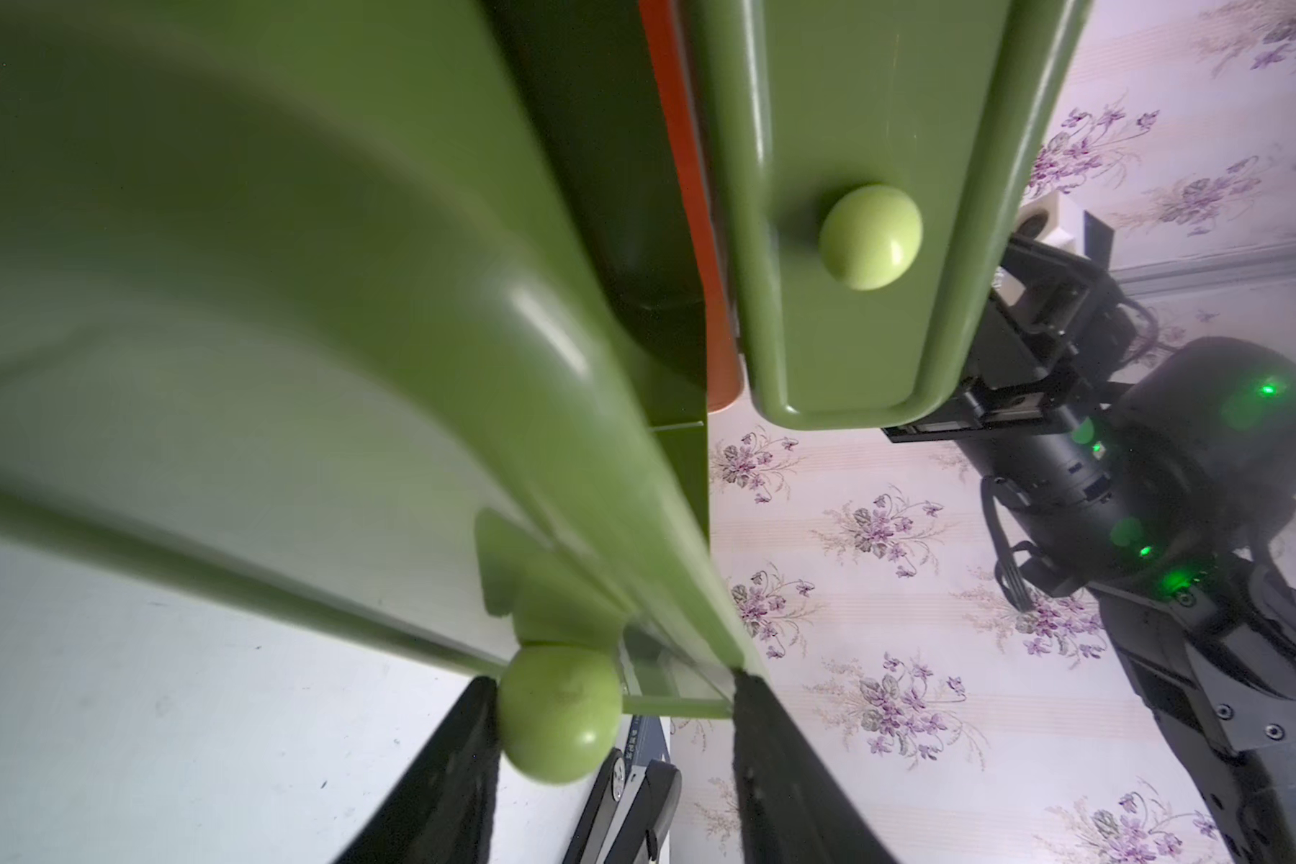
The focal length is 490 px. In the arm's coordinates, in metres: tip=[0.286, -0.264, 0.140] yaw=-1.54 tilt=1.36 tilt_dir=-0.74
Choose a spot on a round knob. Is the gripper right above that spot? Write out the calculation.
Round knob: at (872, 229)
Going straight down, the gripper lands at: (172, 672)
Gap right in the image ≈ -0.001 m
Gap up in the image ≈ 0.089 m
Image right, in the arm's axes = (cos(yaw), sin(yaw)) = (cos(-1.54), sin(-1.54)) = (0.031, -1.000)
Image up, in the arm's axes = (-sin(yaw), cos(yaw)) = (1.000, 0.031)
Move = gap right × image right + gap up × image up = -0.001 × (0.031, -1.000) + 0.089 × (1.000, 0.031) = (0.089, 0.004) m
Target = tip + move = (0.286, -0.264) + (0.089, 0.004) = (0.375, -0.260) m
Distance to move = √(0.089² + 0.004²) = 0.089 m
Lined up (within 0.02 m)? 0.089 ≥ 0.02, so no
